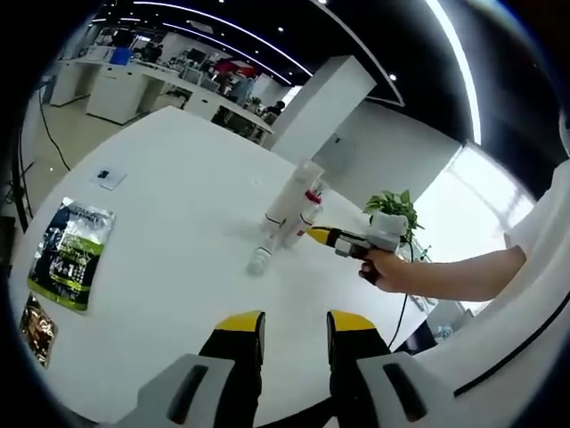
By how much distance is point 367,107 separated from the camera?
10.140 feet

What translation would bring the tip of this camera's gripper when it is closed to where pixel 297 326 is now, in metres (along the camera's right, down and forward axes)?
(0.008, 0.111, 0.150)

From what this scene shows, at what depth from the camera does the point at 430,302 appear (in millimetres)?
1022

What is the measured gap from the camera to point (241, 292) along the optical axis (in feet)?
0.86

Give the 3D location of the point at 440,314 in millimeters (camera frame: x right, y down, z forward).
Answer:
(1760, 1051, 1554)

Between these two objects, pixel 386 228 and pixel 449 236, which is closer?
pixel 386 228

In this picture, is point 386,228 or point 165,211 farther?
point 386,228

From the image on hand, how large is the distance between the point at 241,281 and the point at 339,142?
3692 mm

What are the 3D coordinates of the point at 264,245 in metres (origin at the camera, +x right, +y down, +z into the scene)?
(-0.052, 0.035, 0.339)

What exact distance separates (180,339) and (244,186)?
44.5 centimetres

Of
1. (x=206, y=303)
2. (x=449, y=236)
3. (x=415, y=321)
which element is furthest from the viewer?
(x=449, y=236)

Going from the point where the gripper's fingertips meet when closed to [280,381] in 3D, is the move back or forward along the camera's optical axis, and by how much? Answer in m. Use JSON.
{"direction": "forward", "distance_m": 0.056}

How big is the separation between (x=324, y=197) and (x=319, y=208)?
2.253ft

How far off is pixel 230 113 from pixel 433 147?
10.911ft

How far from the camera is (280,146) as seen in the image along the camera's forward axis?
2.67 metres

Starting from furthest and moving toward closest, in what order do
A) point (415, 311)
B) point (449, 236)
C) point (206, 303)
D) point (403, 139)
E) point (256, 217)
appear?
point (403, 139)
point (449, 236)
point (415, 311)
point (256, 217)
point (206, 303)

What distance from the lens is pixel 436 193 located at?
1.98 meters

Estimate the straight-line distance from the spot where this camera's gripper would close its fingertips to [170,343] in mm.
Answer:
150

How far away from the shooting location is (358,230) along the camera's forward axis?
1.01 m

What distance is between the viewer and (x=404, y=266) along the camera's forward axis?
309 mm

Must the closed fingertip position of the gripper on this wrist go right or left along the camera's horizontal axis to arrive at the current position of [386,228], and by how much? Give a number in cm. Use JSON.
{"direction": "right", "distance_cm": 17.7}

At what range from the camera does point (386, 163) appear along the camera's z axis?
2.61 meters

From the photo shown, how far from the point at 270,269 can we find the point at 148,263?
0.21m

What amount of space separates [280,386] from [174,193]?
14.73 inches

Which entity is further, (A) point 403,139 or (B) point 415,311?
(A) point 403,139

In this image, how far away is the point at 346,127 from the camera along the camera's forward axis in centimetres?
335.3

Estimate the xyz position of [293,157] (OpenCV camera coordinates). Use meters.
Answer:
(0.000, -1.097, 2.860)
